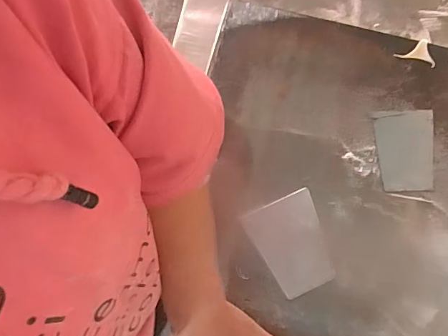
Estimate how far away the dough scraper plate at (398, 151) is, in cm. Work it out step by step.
Endpoints: (402, 110), (402, 192)
Actual size ≈ 9.8 cm
Apparent size = 192 − 110 = 82 px
Focal length ≈ 410 px
Distance from the camera = focal length × actual size ÷ apparent size = 410 × 9.8 ÷ 82 = 49.0 cm
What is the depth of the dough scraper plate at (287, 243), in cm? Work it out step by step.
Endpoints: (272, 201), (311, 290)
Actual size ≈ 11.2 cm
Apparent size = √((311 − 272)² + (290 − 201)²) = 97 px
Distance from the camera = focal length × actual size ÷ apparent size = 410 × 11.2 ÷ 97 = 47.3 cm
